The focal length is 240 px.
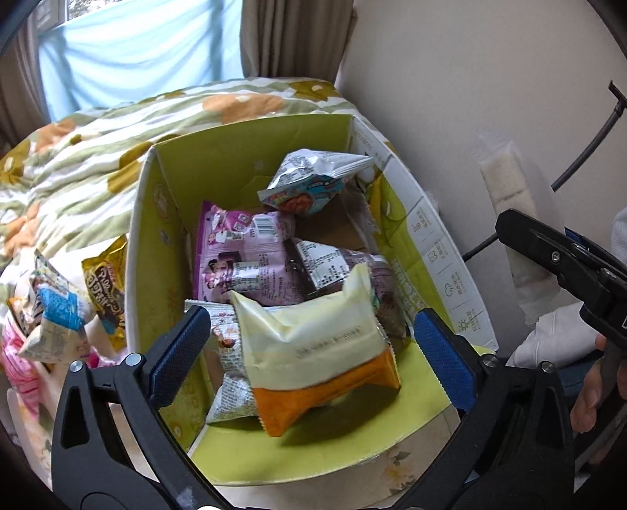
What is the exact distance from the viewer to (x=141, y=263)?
155 millimetres

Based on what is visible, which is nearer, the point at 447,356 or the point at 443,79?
the point at 447,356

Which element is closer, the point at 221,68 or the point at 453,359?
the point at 453,359

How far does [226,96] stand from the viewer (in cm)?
74.3

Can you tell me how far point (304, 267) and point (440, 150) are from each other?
29.82 inches

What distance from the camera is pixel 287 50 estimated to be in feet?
3.19

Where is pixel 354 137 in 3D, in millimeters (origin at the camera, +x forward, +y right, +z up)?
(283, 51, 129)

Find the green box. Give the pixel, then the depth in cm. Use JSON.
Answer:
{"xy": [250, 157], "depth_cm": 27.5}

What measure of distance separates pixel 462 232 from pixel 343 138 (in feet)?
2.09

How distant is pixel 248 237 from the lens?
21.7 centimetres

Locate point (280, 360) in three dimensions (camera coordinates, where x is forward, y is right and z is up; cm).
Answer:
(12.1, -1.8, -6.7)

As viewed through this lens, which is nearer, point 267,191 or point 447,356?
point 447,356

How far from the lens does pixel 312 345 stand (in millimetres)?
124

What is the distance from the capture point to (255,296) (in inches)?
7.90

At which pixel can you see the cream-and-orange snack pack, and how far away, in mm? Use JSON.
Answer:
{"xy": [317, 353], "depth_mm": 124}

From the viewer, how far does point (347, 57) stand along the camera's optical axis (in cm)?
100.8

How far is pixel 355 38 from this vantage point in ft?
2.93

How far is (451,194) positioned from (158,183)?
821 millimetres

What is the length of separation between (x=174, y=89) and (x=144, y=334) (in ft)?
4.63
